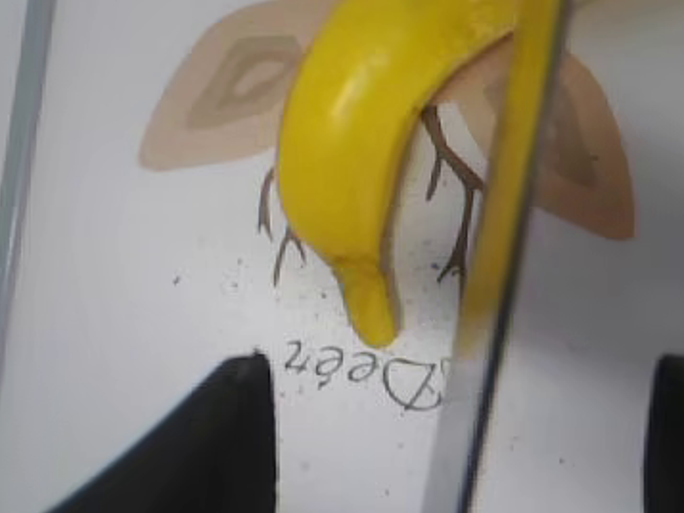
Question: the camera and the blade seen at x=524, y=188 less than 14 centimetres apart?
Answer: no

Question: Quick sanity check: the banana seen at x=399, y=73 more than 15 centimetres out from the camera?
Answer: yes

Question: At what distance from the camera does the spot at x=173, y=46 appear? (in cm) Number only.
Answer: 26.8

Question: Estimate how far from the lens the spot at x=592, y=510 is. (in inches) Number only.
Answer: 10.2

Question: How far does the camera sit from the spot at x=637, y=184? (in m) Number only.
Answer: 0.249

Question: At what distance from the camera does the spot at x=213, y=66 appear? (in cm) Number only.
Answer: 26.6

